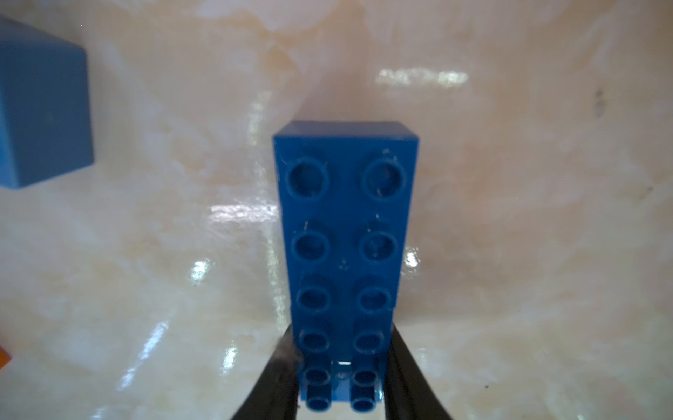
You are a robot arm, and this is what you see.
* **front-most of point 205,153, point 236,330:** Point 205,153
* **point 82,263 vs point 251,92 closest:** Point 251,92
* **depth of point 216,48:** 6.1 centimetres
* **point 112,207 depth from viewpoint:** 8.0 centimetres
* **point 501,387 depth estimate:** 11.9 centimetres
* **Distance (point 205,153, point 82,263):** 6.9 centimetres
